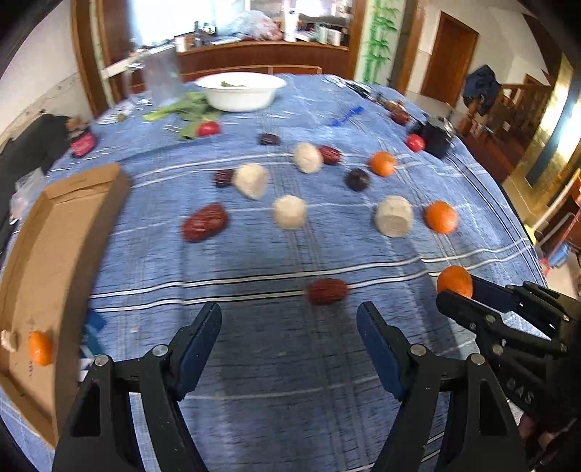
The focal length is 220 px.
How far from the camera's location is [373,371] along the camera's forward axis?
12.9 cm

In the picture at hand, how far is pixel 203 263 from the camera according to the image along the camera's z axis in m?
0.173

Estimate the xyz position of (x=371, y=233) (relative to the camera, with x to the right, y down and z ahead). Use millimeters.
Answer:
(76, -10, 196)

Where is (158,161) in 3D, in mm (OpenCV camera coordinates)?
(-172, -109, 243)

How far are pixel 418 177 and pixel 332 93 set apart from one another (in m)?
0.296

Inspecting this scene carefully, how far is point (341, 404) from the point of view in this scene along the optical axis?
117 millimetres

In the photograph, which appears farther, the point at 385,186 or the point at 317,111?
the point at 317,111

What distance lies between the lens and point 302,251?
18.4cm

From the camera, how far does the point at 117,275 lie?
0.158 metres

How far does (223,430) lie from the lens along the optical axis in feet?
0.335

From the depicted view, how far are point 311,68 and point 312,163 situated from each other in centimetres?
79.2

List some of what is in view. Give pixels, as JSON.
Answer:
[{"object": "cardboard box", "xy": [47, 254]}]

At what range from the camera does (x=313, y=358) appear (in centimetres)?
13.6

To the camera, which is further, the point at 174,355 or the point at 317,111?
the point at 317,111

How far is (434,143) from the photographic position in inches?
10.81

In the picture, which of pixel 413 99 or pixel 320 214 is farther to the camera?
pixel 413 99

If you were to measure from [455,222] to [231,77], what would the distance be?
44.5 centimetres

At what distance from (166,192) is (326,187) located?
175 mm
